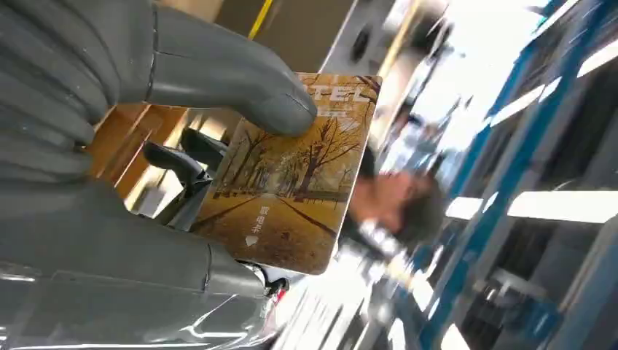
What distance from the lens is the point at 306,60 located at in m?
0.357

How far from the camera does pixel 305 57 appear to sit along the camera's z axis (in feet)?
1.178

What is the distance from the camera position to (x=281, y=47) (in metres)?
0.383

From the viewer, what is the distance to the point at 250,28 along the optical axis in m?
0.419
